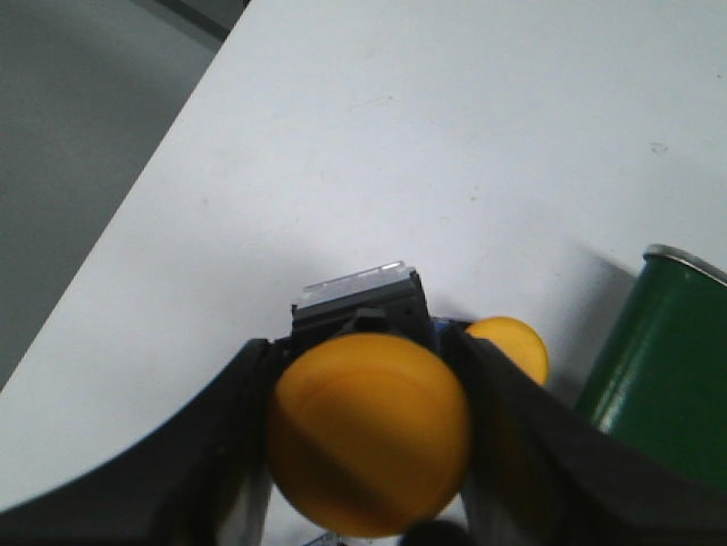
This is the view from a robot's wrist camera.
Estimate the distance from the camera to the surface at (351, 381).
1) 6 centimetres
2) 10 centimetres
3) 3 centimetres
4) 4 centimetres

2) 10 centimetres

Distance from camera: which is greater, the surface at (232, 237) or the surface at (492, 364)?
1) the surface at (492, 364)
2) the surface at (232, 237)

2) the surface at (232, 237)

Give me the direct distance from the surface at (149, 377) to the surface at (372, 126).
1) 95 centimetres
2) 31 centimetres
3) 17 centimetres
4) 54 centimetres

3) 17 centimetres

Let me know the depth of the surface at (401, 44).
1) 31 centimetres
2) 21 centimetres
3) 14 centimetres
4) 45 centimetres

1) 31 centimetres

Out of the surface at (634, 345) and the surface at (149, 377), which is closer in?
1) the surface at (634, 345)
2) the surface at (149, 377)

1) the surface at (634, 345)

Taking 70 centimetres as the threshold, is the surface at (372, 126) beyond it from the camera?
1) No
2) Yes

1) No

